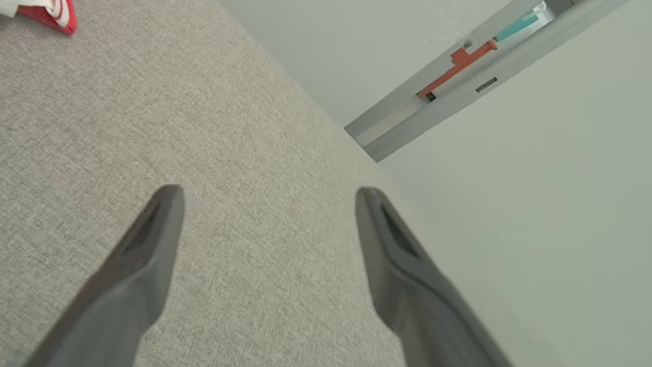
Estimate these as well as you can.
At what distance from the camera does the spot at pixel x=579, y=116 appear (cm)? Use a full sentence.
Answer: The spot at pixel x=579, y=116 lies at roughly 76.5 centimeters from the camera.
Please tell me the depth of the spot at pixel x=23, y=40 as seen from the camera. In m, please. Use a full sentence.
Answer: Measured from the camera, the spot at pixel x=23, y=40 is 0.188 meters away.
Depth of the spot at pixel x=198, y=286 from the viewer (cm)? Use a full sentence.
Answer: From where the picture was taken, the spot at pixel x=198, y=286 is about 19.9 centimeters away.
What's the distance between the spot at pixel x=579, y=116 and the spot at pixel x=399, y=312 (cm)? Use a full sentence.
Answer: Taking depth into account, the spot at pixel x=579, y=116 and the spot at pixel x=399, y=312 are 80.0 centimeters apart.
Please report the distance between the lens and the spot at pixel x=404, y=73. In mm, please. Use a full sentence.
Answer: The camera is separated from the spot at pixel x=404, y=73 by 738 millimeters.
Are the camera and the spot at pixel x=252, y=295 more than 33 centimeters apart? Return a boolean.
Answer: false
